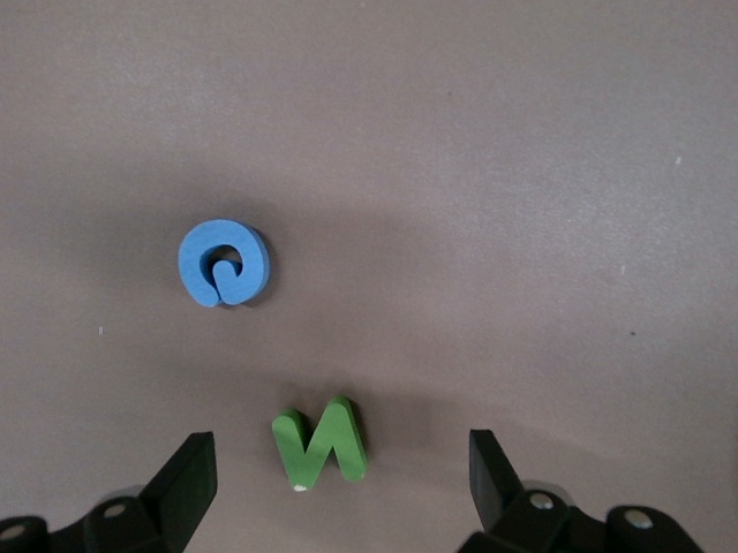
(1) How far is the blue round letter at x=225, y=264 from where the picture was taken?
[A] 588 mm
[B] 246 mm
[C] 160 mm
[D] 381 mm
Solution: [C] 160 mm
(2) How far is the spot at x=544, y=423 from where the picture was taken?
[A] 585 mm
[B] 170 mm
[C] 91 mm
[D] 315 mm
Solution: [B] 170 mm
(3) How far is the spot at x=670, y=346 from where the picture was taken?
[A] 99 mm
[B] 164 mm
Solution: [B] 164 mm
